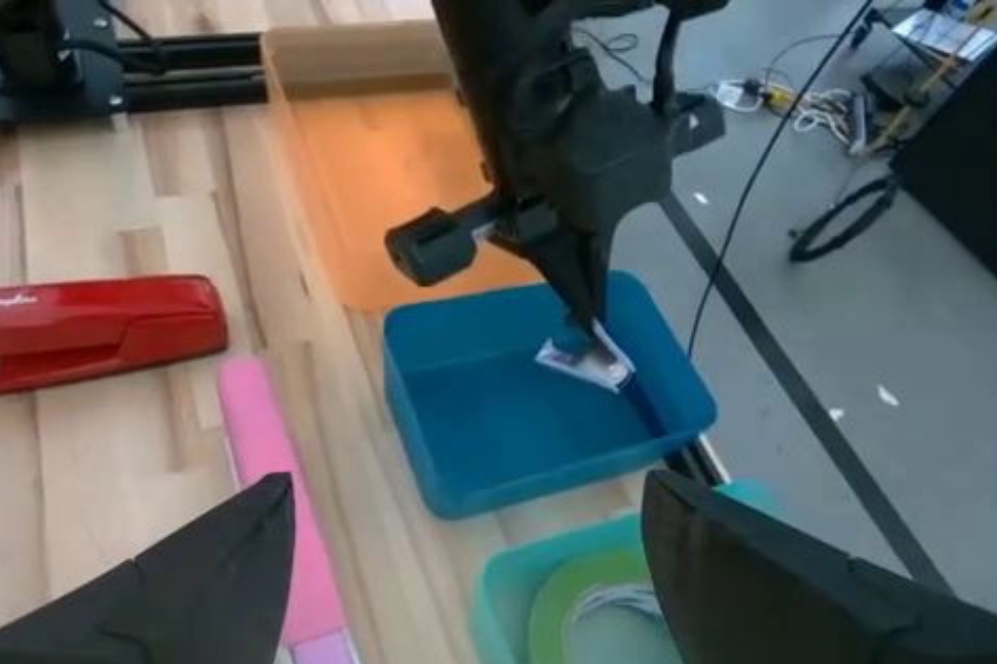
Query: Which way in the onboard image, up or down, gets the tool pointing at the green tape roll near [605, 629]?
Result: down
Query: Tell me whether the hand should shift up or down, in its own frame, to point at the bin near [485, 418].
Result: down
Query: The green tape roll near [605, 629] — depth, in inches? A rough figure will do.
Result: 16
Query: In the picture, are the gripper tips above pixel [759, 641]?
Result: yes
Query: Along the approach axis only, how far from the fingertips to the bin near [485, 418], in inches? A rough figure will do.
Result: 13
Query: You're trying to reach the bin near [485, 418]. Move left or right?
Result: right
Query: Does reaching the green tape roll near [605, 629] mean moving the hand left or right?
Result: right
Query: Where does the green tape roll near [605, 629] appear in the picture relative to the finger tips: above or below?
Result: below
